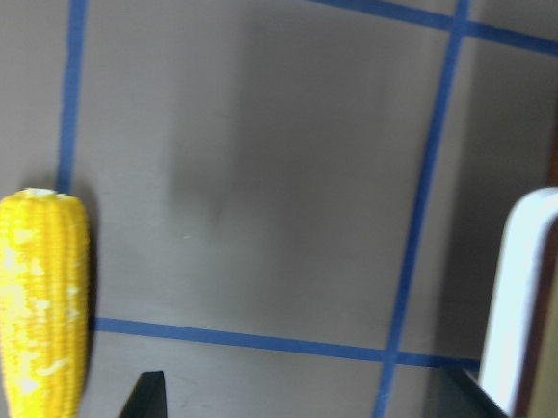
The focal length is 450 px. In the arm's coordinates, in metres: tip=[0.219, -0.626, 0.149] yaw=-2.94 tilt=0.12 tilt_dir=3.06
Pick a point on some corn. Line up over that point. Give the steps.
Corn: at (39, 230)
Going straight down, the gripper lands at: (258, 267)
Gap right in the image ≈ -0.125 m
Gap up in the image ≈ 0.040 m
Image right, in the arm's axes = (cos(yaw), sin(yaw)) = (cos(-2.94), sin(-2.94)) = (-0.980, -0.200)
Image up, in the arm's axes = (-sin(yaw), cos(yaw)) = (0.200, -0.980)
Move = gap right × image right + gap up × image up = -0.125 × (-0.980, -0.200) + 0.040 × (0.200, -0.980) = (0.131, -0.014) m
Target = tip + move = (0.219, -0.626) + (0.131, -0.014) = (0.350, -0.640) m
Length of the move = √(0.131² + (-0.014)²) = 0.132 m
Lined up already (within 0.02 m)? 0.132 ≥ 0.02, so no
